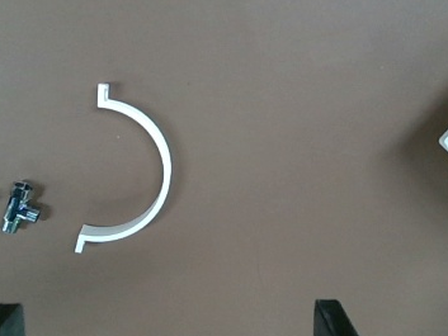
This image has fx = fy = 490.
Operator: Range to the spot at (x=37, y=43) in centimetres? Roughly is fine.
Robot: 52 cm
Operator: What's the camera depth reading for the spot at (x=401, y=84) in centimetres? Roughly is fine.
Robot: 56 cm
Operator: Estimate depth: the spot at (x=416, y=128). Answer in centimetres. Roughly is fine.
Robot: 57 cm
Operator: Quick one: depth of the spot at (x=286, y=111) in centimetres? Roughly is fine.
Robot: 56 cm
Operator: Checking: how far is the spot at (x=259, y=279) from my camera right now in centimetres? Roughly is fine.
Robot: 61 cm
Operator: Tell me how far into the scene the spot at (x=278, y=269) sits, measured from the camera. Answer in centimetres. Roughly is fine.
Robot: 60 cm
Operator: i need the depth for the spot at (x=309, y=35)
Answer in centimetres. Roughly is fine.
Robot: 54 cm
